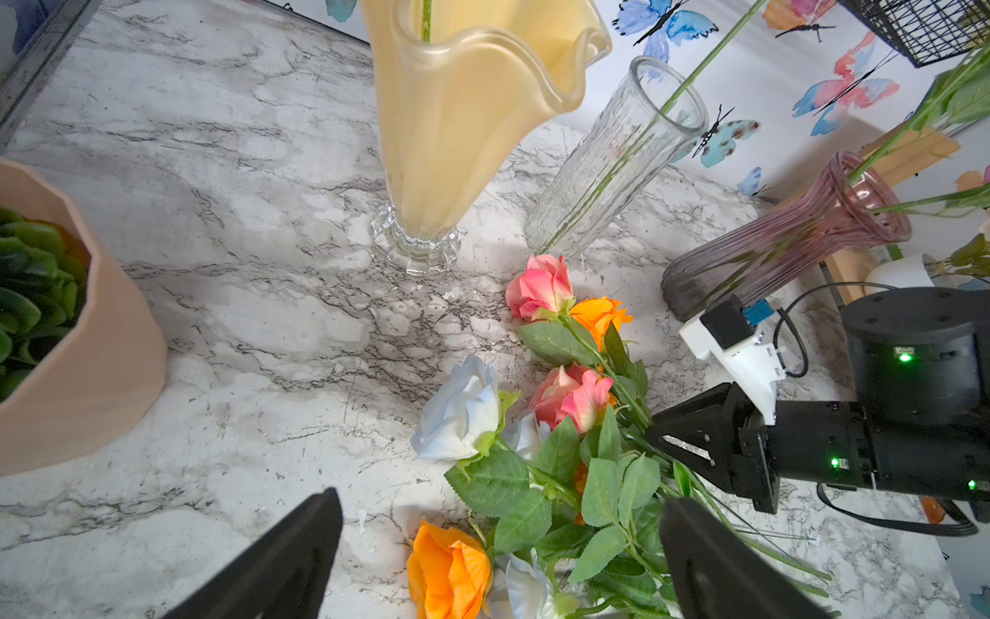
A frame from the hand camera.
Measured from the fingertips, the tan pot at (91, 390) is 225 mm away.
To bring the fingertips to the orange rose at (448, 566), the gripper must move 34 mm to the left, 157 mm down and 74 mm forward.
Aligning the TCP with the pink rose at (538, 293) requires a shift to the right.
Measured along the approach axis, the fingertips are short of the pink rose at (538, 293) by 221 mm.
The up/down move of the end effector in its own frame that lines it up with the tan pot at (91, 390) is 24 mm down.
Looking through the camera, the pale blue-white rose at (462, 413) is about 213 mm away.
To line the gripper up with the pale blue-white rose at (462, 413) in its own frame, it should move 23 mm to the left and 59 mm down.
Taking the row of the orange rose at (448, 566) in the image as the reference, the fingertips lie above it.
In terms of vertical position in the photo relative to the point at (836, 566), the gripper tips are further up.
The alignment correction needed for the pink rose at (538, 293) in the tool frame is 34 mm to the right and 35 mm down.
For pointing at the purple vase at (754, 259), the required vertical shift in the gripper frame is down.
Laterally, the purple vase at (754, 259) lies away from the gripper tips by 276 mm to the right.
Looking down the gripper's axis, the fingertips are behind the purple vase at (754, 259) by 298 mm.
